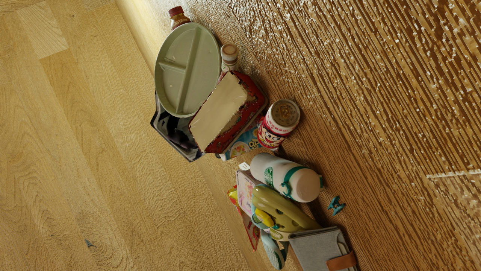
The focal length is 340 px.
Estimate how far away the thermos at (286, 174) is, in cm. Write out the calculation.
Edges: (250, 162), (321, 191)
Actual size parallel to the image plane ~ 15.1 cm
Size in pixels = sqrt((321 - 250)**2 + (191 - 162)**2) = 77 px
Depth = focal length * actual size / size in pixels = 340 * 15.1 / 77 = 66.7 cm
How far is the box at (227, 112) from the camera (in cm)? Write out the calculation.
Edges: (253, 81), (197, 145)
Actual size parallel to the image plane ~ 17.0 cm
Size in pixels = sqrt((253 - 197)**2 + (145 - 81)**2) = 85 px
Depth = focal length * actual size / size in pixels = 340 * 17.0 / 85 = 68.0 cm
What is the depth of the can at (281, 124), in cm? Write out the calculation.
Edges: (293, 101), (263, 146)
Actual size parallel to the image plane ~ 9.6 cm
Size in pixels = sqrt((293 - 263)**2 + (146 - 101)**2) = 54 px
Depth = focal length * actual size / size in pixels = 340 * 9.6 / 54 = 60.4 cm
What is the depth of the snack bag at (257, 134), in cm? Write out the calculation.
Edges: (257, 118), (275, 153)
Actual size parallel to the image plane ~ 8.3 cm
Size in pixels = sqrt((275 - 257)**2 + (153 - 118)**2) = 39 px
Depth = focal length * actual size / size in pixels = 340 * 8.3 / 39 = 72.4 cm
